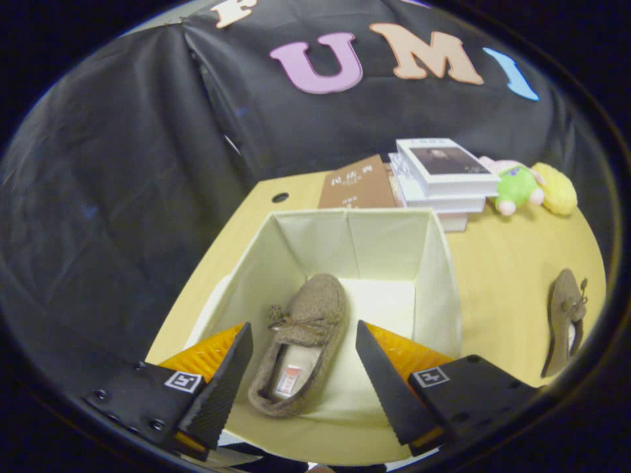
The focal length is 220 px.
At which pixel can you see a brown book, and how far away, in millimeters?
[357, 185], 465 millimeters

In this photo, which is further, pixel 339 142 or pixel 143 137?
pixel 339 142

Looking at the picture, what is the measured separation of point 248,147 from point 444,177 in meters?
0.770

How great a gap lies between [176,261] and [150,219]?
18.5 cm

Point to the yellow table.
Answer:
[506, 276]

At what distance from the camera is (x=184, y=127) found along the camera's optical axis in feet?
1.902

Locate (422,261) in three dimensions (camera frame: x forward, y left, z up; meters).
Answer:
(0.254, -0.139, -0.035)

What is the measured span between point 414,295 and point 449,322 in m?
0.158

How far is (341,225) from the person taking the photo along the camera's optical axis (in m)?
0.247

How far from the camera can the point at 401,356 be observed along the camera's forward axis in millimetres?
89

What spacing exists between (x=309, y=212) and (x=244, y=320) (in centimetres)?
15.8

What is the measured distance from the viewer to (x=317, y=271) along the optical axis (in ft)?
1.096

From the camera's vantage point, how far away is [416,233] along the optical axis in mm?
228

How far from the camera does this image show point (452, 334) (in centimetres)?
11.5

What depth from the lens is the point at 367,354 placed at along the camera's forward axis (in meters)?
0.111

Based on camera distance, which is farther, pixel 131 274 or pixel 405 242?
pixel 131 274

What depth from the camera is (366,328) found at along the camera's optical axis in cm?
12.6

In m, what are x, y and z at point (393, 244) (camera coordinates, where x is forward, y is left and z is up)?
(0.249, -0.094, -0.010)

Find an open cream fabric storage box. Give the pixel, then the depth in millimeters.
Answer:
[434,263], 197 millimeters
